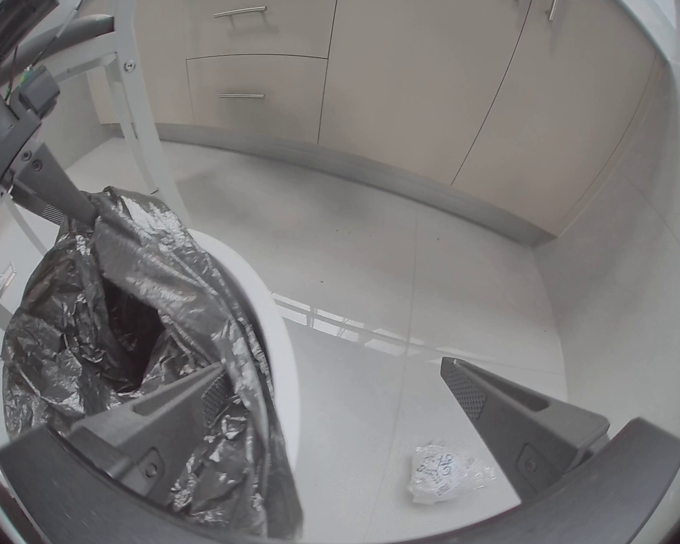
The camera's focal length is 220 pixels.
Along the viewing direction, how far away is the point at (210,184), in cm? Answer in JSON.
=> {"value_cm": 53.9}
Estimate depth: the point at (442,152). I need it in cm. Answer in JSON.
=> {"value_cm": 45.5}
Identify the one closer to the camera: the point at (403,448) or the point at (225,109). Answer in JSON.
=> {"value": "point at (403,448)"}
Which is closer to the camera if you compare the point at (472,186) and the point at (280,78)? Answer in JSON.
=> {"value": "point at (280,78)"}
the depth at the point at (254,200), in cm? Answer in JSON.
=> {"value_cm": 52.4}
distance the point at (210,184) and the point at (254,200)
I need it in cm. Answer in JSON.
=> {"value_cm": 16.7}
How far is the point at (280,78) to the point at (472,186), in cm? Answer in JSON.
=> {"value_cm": 57.2}
